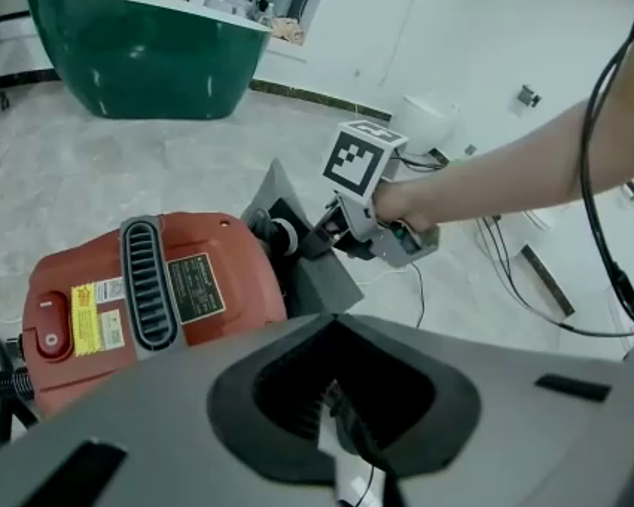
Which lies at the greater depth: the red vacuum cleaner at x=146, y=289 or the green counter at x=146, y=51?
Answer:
The green counter, by depth.
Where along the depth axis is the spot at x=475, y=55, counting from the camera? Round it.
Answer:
It's about 51 in away.
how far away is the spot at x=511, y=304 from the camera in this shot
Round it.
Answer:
I'd estimate 43 in.
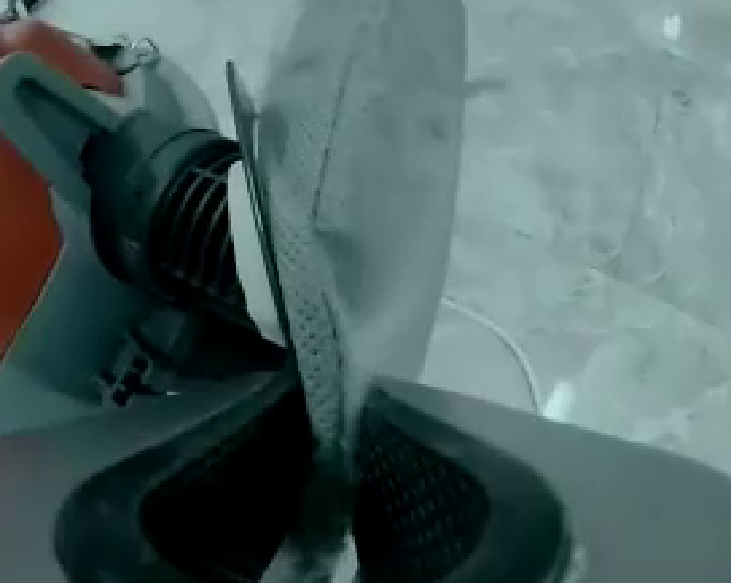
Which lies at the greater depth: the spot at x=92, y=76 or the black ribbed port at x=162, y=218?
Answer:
The spot at x=92, y=76, by depth.
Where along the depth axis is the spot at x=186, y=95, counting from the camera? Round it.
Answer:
It's about 8 in away.
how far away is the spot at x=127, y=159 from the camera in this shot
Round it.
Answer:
I'd estimate 4 in.
